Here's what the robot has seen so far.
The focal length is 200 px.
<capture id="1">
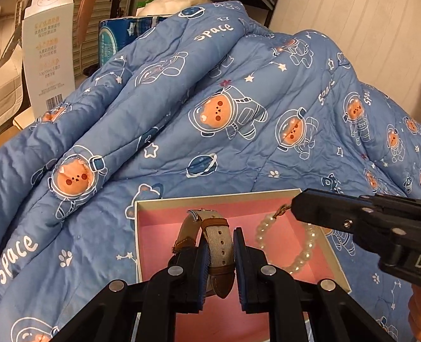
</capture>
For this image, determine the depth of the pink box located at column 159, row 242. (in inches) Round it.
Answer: 8
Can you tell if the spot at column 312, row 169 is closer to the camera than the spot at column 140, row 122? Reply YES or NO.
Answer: NO
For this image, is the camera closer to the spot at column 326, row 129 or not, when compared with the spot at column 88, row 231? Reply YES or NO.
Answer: NO
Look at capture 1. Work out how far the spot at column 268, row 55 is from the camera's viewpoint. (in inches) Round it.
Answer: 11
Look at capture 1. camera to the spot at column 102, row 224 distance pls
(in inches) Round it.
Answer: 7
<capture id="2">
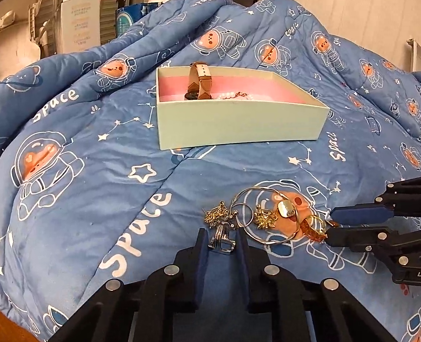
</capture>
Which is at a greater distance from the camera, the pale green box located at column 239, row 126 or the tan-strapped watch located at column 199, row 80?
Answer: tan-strapped watch
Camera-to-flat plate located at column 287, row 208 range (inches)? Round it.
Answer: 6
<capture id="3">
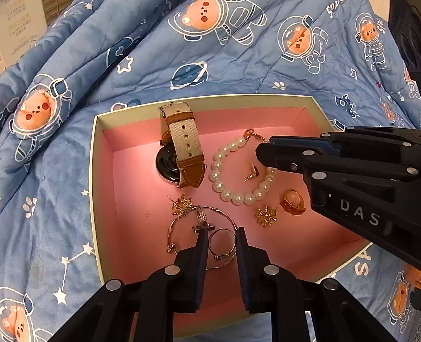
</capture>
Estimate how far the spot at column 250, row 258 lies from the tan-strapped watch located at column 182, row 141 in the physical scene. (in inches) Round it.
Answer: 3
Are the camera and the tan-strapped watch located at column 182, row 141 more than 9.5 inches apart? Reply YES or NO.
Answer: NO
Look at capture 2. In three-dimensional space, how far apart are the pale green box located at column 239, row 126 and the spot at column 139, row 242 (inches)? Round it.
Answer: 5
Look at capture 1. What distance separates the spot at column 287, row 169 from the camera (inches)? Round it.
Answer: 13
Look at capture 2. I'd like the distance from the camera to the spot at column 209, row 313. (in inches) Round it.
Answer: 3
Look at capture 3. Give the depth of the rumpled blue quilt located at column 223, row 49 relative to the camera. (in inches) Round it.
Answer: 8
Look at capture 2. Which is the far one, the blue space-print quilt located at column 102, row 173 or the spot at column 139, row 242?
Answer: blue space-print quilt located at column 102, row 173
